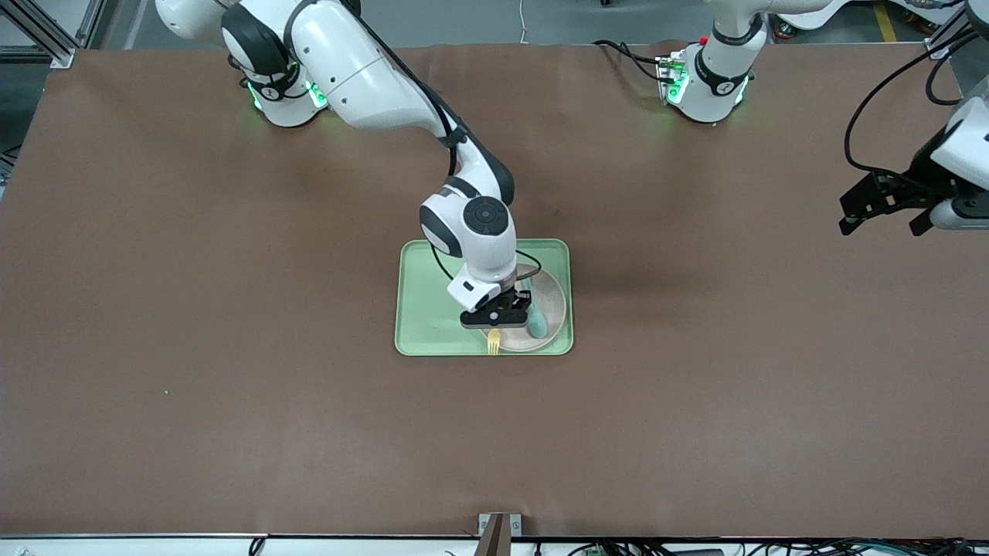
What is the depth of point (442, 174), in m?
1.242
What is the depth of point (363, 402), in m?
1.057
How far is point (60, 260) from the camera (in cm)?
117.5
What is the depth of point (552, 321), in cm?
108.9
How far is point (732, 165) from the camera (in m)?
1.239
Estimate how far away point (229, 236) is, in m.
1.200
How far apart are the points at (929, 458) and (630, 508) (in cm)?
59.3
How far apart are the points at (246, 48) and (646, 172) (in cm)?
88.5
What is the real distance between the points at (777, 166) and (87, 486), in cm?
165.0
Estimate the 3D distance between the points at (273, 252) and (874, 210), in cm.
113.1
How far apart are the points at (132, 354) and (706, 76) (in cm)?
142.1
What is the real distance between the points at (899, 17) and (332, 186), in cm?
289.3
